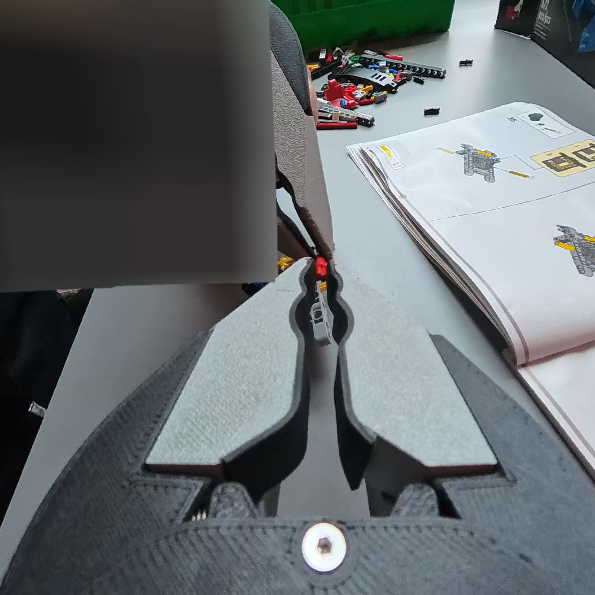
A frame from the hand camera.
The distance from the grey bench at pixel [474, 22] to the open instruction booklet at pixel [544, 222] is 19.0 in.
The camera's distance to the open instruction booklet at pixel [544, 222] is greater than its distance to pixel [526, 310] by 2.1 in.
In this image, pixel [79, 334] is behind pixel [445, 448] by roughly 7.8 in.
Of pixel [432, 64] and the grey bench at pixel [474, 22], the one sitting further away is the grey bench at pixel [474, 22].
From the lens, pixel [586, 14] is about 14.2 in away.
